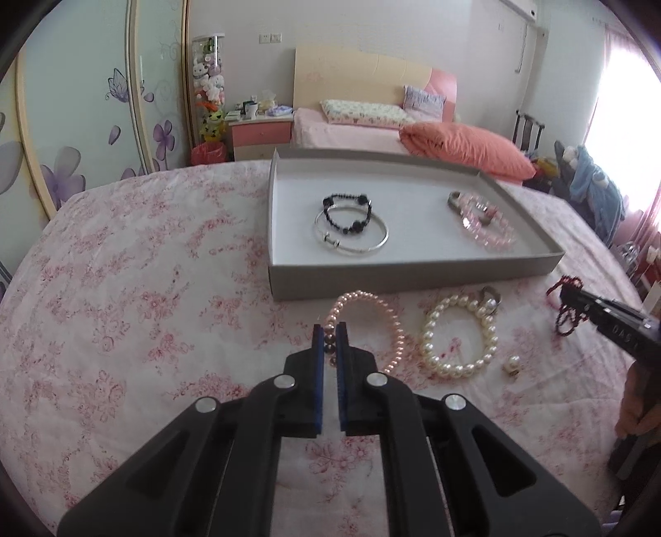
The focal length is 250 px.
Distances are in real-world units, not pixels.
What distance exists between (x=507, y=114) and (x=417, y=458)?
3.380 meters

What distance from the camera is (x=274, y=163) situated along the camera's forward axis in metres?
0.270

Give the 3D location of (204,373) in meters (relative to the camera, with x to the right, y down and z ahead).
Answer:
(-0.076, 0.063, 0.132)

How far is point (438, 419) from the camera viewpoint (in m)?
0.065

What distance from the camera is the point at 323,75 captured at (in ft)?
5.151

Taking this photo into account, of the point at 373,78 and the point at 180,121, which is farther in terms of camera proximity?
the point at 373,78

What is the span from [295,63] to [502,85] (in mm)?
2209

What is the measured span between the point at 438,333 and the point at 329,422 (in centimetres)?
9.8

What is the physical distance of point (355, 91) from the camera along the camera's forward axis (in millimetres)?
1705

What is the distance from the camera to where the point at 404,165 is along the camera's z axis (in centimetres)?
32.8

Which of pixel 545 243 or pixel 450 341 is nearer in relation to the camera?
pixel 450 341

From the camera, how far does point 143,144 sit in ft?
3.264

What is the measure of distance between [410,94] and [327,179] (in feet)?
6.717

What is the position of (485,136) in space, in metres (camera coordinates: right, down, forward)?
(0.846, -0.722, 1.050)

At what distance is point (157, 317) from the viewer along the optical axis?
0.153m

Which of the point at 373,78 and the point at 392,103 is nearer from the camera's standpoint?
the point at 373,78

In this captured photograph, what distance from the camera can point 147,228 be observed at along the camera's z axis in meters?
0.220

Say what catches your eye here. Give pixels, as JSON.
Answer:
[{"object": "silver bangle", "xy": [351, 238]}, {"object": "pink pearl bracelet", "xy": [372, 326]}, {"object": "black bead bracelet", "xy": [346, 213]}]
